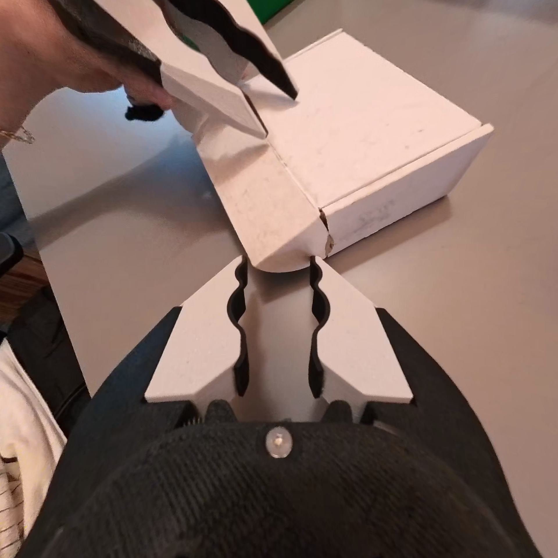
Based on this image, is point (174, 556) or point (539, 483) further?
point (539, 483)

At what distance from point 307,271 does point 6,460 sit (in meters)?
0.295

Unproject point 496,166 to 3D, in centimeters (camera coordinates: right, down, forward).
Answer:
(16.5, -8.5, 17.8)

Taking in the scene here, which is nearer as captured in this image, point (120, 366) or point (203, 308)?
point (120, 366)

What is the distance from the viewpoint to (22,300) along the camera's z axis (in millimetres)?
709

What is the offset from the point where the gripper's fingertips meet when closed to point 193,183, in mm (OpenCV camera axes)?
(-88, -84, 88)

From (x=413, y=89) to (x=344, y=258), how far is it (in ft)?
0.376

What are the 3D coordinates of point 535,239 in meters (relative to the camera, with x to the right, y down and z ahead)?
(0.167, -0.026, 0.153)

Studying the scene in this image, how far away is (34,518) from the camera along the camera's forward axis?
17.9cm

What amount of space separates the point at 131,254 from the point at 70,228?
9.7cm

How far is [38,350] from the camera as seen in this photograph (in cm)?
26.7

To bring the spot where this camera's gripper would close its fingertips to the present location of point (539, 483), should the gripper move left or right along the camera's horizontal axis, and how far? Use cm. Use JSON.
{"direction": "right", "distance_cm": 12.5}

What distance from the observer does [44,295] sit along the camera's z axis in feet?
1.001

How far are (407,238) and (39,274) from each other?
1.006 meters

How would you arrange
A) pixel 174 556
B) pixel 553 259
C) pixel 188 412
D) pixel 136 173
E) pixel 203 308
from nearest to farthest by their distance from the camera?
1. pixel 174 556
2. pixel 188 412
3. pixel 203 308
4. pixel 553 259
5. pixel 136 173

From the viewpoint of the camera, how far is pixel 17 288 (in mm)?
684

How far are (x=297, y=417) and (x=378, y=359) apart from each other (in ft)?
0.315

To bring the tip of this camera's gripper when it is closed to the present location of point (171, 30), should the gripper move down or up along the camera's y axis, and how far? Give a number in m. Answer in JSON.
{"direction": "up", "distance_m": 0.122}

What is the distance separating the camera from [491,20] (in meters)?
0.237

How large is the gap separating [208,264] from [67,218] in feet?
0.639

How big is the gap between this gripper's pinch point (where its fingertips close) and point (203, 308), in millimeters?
73

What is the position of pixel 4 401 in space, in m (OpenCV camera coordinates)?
(-0.266, 0.119, 0.227)

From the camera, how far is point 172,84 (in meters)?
0.133

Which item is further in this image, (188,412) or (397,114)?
(397,114)

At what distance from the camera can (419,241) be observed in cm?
16.9

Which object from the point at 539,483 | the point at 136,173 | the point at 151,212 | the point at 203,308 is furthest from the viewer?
the point at 136,173

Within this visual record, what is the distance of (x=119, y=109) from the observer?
32.7cm
